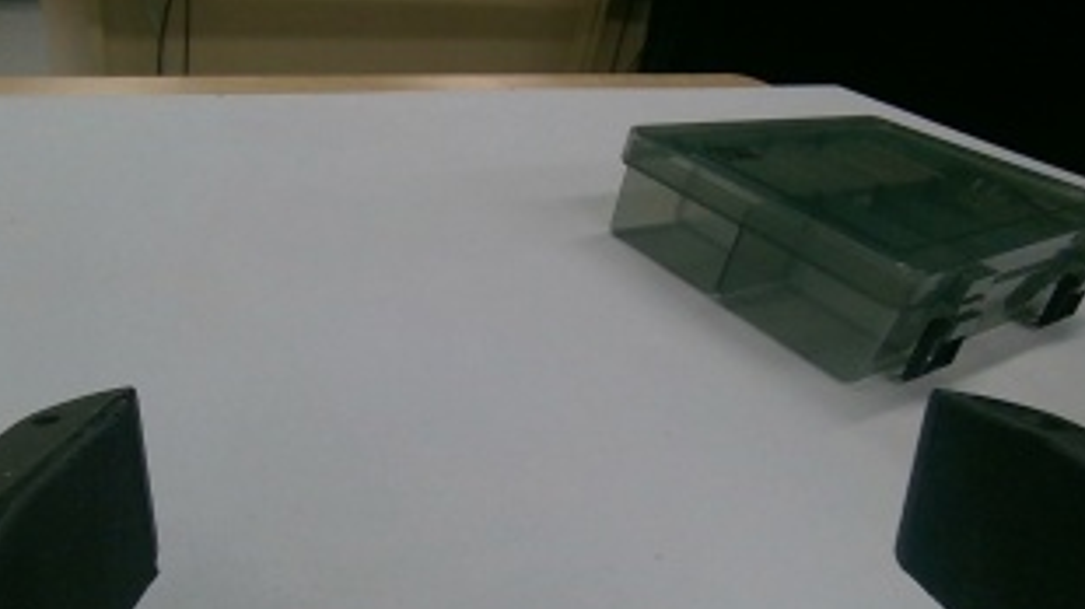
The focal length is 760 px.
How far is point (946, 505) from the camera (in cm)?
9.0
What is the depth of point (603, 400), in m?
0.236
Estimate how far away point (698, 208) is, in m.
0.298
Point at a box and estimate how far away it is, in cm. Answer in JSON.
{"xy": [866, 229], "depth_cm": 26.7}
